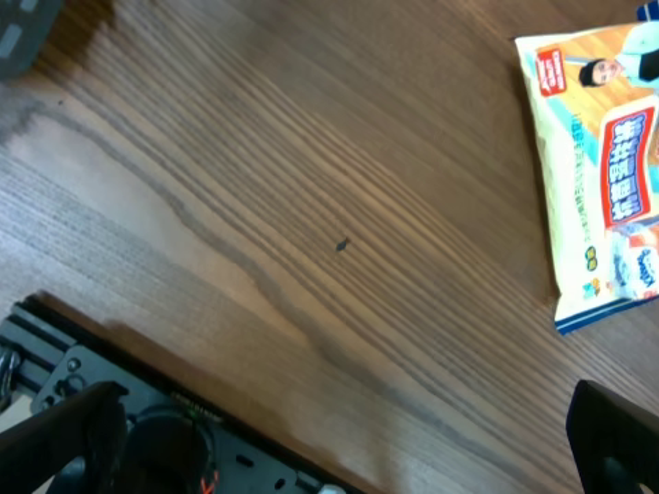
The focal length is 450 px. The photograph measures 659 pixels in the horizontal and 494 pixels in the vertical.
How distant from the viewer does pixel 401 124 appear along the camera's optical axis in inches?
12.90

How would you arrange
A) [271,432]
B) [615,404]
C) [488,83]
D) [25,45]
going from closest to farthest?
[615,404] → [25,45] → [488,83] → [271,432]

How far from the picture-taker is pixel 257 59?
0.31 metres

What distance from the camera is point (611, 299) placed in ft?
1.11

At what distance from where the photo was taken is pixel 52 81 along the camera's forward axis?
0.31m

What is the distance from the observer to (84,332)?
1.119ft

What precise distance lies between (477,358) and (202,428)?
22.2 cm

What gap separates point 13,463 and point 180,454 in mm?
247

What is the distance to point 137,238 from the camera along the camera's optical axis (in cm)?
33.4

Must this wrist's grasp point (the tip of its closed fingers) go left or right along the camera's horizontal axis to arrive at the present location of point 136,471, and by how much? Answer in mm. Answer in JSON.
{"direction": "left", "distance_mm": 104}

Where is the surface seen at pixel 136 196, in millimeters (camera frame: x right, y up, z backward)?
(-140, 36, -328)

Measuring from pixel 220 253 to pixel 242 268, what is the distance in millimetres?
20

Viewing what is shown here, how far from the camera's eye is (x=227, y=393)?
1.189 feet

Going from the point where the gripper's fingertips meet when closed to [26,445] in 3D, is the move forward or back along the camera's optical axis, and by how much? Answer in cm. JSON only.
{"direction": "back", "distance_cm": 2.4}

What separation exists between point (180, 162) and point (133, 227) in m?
0.06

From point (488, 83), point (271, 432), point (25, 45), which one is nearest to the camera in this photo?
point (25, 45)

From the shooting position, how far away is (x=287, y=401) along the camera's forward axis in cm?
36.6

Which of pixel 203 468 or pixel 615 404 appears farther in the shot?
pixel 203 468

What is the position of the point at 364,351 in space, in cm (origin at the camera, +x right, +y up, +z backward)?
(2.9, -8.5, -36.1)

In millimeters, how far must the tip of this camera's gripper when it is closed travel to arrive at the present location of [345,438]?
309

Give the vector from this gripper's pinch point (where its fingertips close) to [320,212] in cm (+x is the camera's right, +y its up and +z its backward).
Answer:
(-0.9, 6.0, -24.2)

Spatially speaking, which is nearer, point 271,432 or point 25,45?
point 25,45

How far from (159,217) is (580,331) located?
0.35 m

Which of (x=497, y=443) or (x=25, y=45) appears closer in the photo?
(x=25, y=45)

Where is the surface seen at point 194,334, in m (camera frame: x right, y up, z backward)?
(-0.105, -0.068, -0.351)

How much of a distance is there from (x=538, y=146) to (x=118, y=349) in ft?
1.12

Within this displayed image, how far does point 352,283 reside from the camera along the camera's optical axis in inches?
13.75
